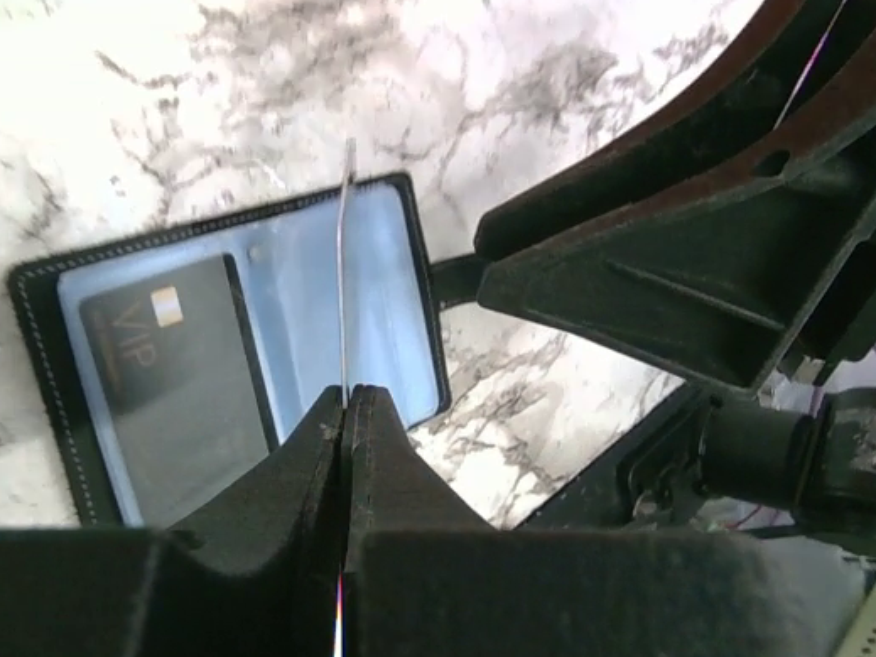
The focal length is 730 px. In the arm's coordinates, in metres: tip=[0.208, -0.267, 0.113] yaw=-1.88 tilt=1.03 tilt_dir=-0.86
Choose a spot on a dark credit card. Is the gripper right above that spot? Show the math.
Dark credit card: at (167, 325)
Spot straight below the gripper: (146, 356)
Offset right in the image ≈ 0.007 m
Offset up in the image ≈ 0.008 m
Image right, in the arm's axes = (cos(yaw), sin(yaw)) = (cos(-1.88), sin(-1.88)) = (-0.304, -0.953)
Image up, in the arm's axes = (-sin(yaw), cos(yaw)) = (0.953, -0.304)
Move = offset right · image right + offset up · image up = 0.007 · (-0.304, -0.953) + 0.008 · (0.953, -0.304) = (0.005, -0.009) m
Target = tip + move = (0.208, -0.267) + (0.005, -0.009) = (0.213, -0.276) m
Length of the move = √(0.005² + (-0.009)²) = 0.010 m
Lined up (within 0.02 m)? 0.010 < 0.02, so yes
